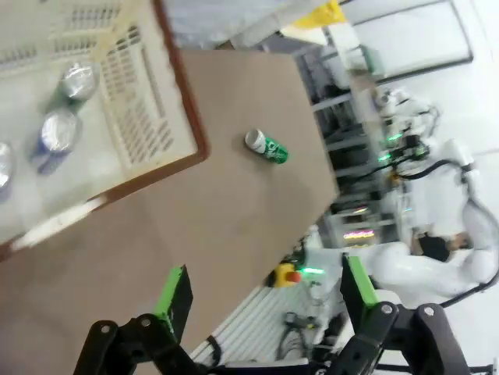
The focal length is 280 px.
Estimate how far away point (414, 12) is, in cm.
298.0
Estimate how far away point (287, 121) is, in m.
0.892
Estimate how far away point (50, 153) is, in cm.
25.9
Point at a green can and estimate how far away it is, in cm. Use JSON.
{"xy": [266, 146], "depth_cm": 70.9}
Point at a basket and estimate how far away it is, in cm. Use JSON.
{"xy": [143, 136], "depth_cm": 38.9}
